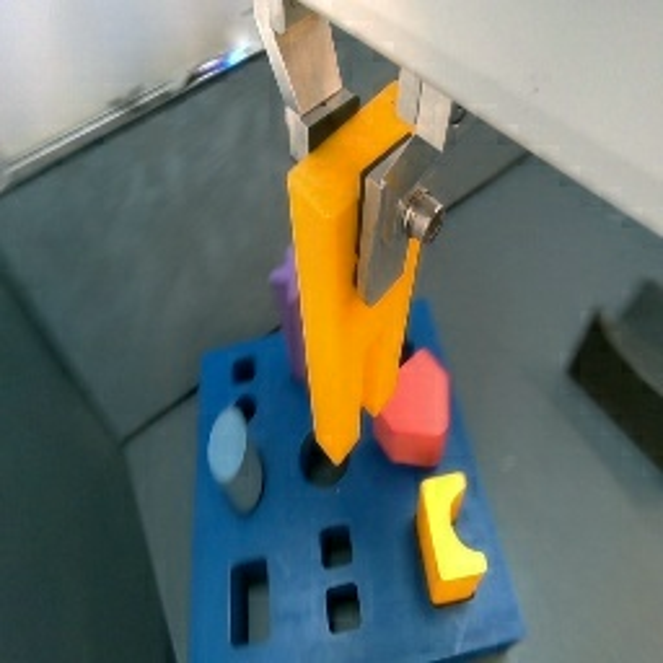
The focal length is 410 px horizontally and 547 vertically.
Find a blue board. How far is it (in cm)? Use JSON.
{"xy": [382, 586], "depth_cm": 28.8}
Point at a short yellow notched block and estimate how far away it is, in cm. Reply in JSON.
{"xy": [454, 571], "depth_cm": 24.2}
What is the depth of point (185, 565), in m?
0.360
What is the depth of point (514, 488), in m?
0.358
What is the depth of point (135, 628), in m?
0.309
